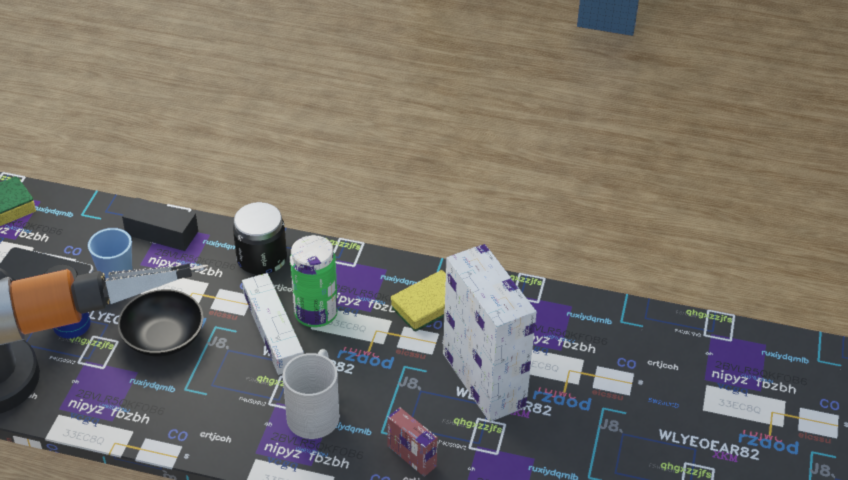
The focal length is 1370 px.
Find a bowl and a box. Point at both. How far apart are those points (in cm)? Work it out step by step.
Bowl: pixel (160, 322), depth ≈ 223.4 cm
Box: pixel (271, 321), depth ≈ 219.4 cm
Offset in the image plane ≈ 18.5 cm
Depth offset = 223.4 − 219.4 = 4.0 cm
Total distance = √(offset in the image plane² + depth offset²) = √(18.5² + 4.0²) = 18.9 cm
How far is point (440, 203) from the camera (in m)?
3.56
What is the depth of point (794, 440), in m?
2.09
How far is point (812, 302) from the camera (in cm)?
333.5
